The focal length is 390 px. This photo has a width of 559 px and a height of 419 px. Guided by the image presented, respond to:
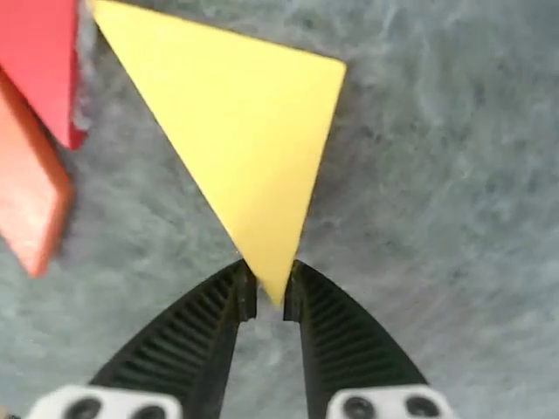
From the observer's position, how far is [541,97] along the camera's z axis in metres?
0.113

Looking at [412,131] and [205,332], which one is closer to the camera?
[205,332]

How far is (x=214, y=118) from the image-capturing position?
105 mm

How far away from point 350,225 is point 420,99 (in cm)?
4.5

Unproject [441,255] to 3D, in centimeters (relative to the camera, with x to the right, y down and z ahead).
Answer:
(5.4, 1.6, 13.8)

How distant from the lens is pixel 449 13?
4.10 inches

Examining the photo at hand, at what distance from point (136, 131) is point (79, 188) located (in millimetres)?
29

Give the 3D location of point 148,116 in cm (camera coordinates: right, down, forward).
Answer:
(-4.2, -2.8, 11.8)

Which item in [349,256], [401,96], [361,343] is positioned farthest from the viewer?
[349,256]

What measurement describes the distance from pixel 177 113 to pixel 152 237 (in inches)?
1.99

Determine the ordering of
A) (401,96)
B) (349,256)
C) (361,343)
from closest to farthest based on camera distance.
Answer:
(361,343), (401,96), (349,256)

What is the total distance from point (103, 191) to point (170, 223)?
24mm

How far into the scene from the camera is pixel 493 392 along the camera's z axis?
16.8 centimetres

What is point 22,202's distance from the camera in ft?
0.399

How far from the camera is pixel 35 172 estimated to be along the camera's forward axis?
11.8 cm

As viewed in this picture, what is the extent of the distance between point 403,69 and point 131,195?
93 mm

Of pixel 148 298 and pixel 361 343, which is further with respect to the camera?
pixel 148 298

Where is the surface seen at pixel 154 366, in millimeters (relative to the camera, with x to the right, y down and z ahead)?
(-28, 33, 84)

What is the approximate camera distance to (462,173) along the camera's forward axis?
0.408ft

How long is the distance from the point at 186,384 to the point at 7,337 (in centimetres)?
12.4

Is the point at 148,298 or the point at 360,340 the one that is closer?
the point at 360,340

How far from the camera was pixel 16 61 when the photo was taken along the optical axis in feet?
0.346

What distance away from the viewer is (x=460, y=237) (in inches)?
5.32
